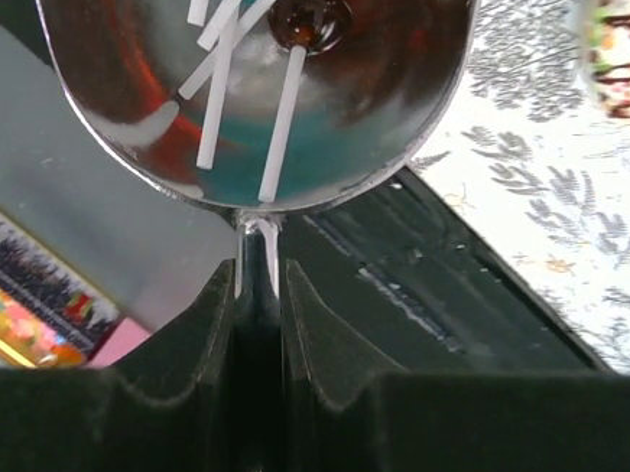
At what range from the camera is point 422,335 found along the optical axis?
15.23 inches

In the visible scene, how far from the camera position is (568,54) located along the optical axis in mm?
227

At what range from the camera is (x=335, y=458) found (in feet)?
0.170

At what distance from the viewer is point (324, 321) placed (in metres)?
0.101

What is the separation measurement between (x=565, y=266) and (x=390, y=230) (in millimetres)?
92

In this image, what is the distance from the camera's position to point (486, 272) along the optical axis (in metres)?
0.331

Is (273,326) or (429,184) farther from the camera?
(429,184)

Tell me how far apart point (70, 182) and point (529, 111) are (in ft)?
1.059

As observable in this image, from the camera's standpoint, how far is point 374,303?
0.378 meters

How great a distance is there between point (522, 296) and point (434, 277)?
0.161 feet

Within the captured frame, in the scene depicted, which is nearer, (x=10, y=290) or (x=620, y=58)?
(x=620, y=58)

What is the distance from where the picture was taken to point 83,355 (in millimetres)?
501

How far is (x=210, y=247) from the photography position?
40.6cm

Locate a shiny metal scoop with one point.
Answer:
[136, 91]

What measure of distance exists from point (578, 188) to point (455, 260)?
3.29 inches

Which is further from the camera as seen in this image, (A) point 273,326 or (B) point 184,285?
(B) point 184,285

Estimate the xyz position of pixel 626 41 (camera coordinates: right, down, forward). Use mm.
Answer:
(100, -63, 187)

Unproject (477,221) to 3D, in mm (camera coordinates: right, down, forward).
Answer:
(84, -8, 302)
